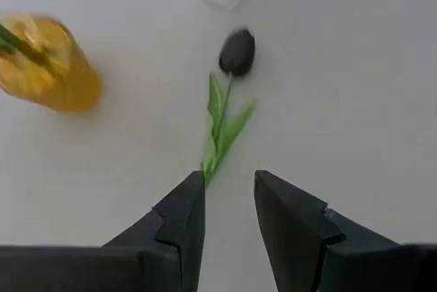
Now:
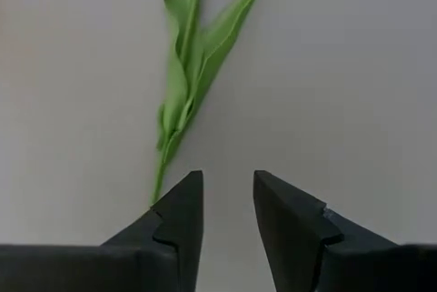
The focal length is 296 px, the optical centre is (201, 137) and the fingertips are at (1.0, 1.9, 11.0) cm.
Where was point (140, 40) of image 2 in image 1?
[192, 130]
